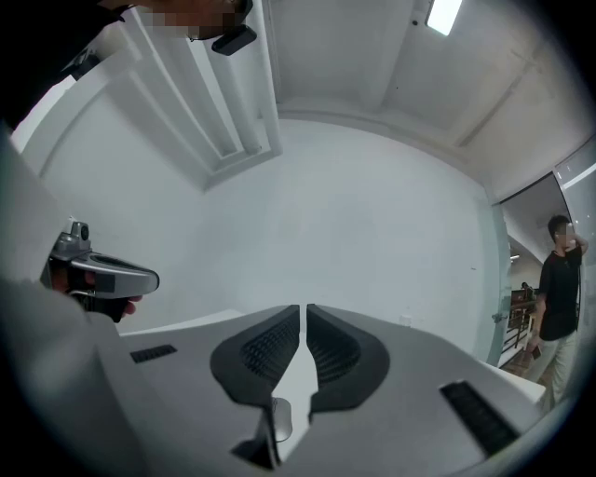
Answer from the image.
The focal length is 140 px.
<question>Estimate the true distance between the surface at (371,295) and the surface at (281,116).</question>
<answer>1.909 m</answer>
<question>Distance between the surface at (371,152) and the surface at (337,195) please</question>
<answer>0.524 m</answer>
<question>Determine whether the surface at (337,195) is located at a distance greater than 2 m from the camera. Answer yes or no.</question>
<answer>no</answer>
